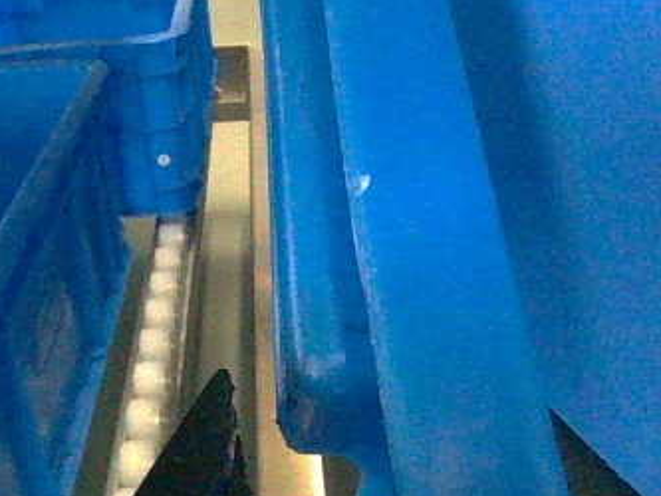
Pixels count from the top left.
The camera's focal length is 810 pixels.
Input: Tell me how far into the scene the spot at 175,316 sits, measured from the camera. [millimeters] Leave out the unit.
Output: 598
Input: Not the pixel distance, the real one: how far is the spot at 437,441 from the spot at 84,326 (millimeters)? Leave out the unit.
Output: 466
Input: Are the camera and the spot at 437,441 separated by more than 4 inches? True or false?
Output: False.
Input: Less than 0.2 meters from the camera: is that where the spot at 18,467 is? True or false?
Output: False.
